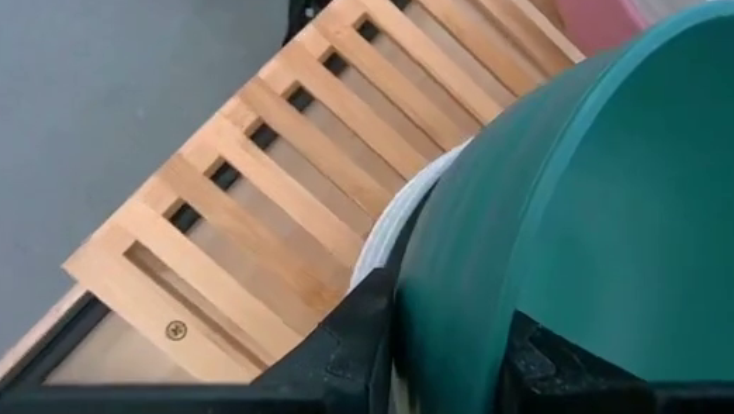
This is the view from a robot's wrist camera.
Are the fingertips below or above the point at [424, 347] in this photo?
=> above
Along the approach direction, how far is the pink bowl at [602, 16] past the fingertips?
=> 128 mm
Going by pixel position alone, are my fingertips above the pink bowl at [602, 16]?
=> no
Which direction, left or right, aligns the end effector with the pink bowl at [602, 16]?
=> right
